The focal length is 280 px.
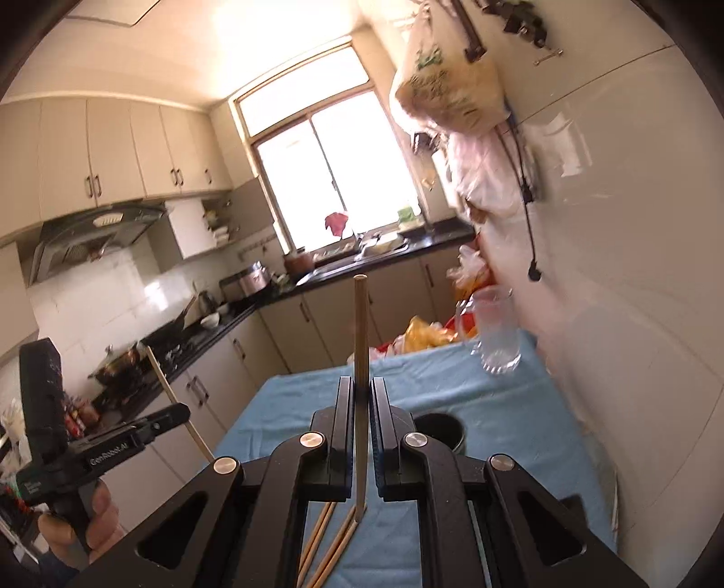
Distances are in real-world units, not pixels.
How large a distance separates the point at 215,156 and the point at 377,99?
1385mm

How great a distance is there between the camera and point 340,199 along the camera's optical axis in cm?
200.8

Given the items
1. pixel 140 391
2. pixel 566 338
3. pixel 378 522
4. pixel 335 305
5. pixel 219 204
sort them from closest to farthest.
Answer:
pixel 378 522, pixel 566 338, pixel 140 391, pixel 335 305, pixel 219 204

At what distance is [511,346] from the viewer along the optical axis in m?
0.458

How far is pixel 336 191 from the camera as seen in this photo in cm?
199.0

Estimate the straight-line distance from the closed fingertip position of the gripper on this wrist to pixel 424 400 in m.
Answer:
0.397

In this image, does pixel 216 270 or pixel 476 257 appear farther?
pixel 216 270

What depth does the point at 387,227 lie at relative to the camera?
1.999m

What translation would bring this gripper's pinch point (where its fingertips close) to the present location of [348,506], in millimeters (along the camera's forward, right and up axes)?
(197, -13, -239)

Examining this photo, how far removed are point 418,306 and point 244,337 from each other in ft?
3.456

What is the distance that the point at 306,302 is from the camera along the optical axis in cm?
170.0

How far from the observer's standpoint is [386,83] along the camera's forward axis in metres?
1.535

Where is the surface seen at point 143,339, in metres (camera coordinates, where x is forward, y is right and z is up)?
(1.204, -1.186, -0.144)

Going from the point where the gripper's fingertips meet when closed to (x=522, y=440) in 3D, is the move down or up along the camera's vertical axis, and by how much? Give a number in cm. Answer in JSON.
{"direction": "down", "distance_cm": 14.7}

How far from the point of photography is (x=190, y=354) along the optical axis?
119.9 centimetres

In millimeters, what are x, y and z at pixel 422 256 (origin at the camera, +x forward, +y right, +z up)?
(1454, 354, 305)

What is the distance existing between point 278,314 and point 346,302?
47.5 cm

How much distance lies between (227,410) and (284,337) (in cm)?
67.5

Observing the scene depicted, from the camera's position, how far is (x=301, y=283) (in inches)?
69.90

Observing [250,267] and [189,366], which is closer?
[189,366]

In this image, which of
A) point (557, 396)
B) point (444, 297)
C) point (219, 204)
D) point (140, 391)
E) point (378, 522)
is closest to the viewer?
point (378, 522)

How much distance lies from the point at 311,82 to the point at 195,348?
2154 mm

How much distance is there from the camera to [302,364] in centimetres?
189.9

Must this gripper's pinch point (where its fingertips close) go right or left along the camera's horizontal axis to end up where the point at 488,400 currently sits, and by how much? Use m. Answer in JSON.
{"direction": "right", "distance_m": 0.223}

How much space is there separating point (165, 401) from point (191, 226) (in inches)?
48.22

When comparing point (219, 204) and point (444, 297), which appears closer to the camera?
point (444, 297)

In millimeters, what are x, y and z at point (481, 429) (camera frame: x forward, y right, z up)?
(371, 193, -181)
